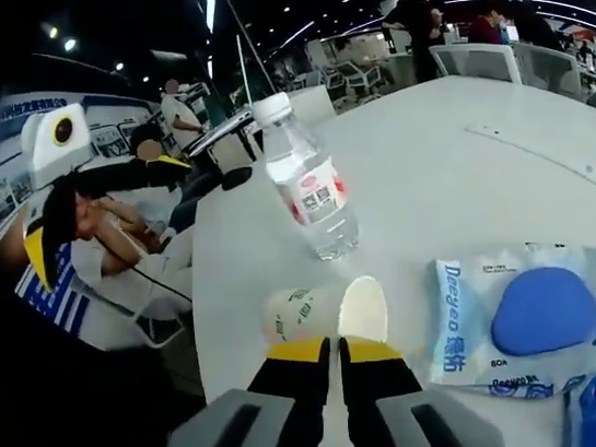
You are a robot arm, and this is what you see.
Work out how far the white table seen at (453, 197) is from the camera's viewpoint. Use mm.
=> Around 253mm.
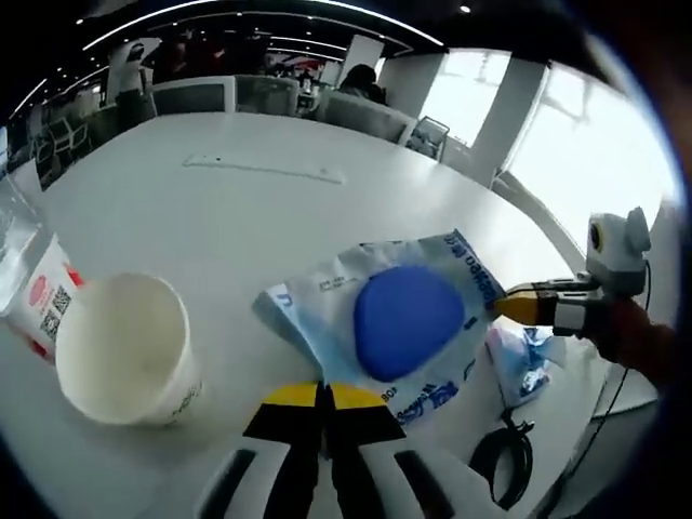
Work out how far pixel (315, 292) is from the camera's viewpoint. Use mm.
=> Around 156mm.
